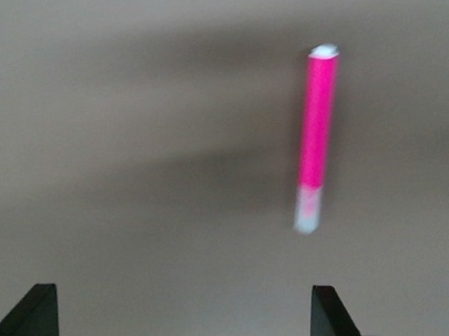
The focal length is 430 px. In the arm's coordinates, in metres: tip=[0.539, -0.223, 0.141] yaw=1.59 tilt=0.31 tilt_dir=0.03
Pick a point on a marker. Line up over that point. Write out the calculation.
Marker: at (324, 56)
Spot straight below the gripper: (196, 143)
Offset right in the picture ≈ 0.082 m
Offset up in the picture ≈ 0.061 m
Picture right, in the arm's axes = (cos(yaw), sin(yaw)) = (cos(1.59), sin(1.59)) = (-0.019, 1.000)
Picture up, in the arm's axes = (-sin(yaw), cos(yaw)) = (-1.000, -0.019)
Move = offset right × picture right + offset up × picture up = 0.082 × (-0.019, 1.000) + 0.061 × (-1.000, -0.019) = (-0.063, 0.081) m
Goal = tip + move = (0.539, -0.223) + (-0.063, 0.081) = (0.476, -0.142) m
Distance to move = √((-0.063)² + 0.081²) = 0.103 m
Already lined up (within 0.02 m)? 0.103 ≥ 0.02, so no
